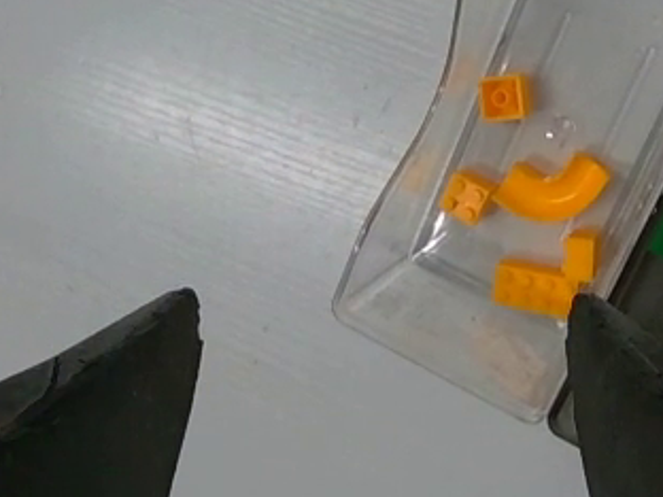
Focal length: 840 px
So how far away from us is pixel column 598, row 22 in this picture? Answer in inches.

about 11.2 in

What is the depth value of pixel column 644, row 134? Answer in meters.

about 0.289 m

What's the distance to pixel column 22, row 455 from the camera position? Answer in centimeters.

about 8.8 cm

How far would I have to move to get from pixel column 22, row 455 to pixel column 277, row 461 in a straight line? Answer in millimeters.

about 318 mm

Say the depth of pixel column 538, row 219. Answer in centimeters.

about 30.3 cm

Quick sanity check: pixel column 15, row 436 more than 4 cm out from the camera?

yes

